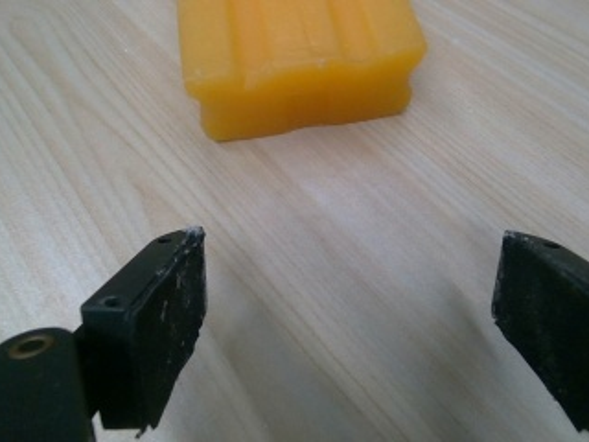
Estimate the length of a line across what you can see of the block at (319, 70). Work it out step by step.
Real span ~ 6.7 cm
Edge pixels: (183, 70), (413, 70)
Span in pixels = 413 - 183 = 230 px
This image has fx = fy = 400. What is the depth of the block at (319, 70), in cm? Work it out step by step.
Depth = focal length * real span / span in pixels = 400 * 6.7 / 230 = 11.7 cm
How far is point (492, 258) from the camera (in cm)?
12.1
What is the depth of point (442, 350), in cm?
11.0
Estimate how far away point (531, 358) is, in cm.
8.1
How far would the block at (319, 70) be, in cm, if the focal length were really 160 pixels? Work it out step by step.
Depth = focal length * real span / span in pixels = 160 * 6.7 / 230 = 4.7 cm
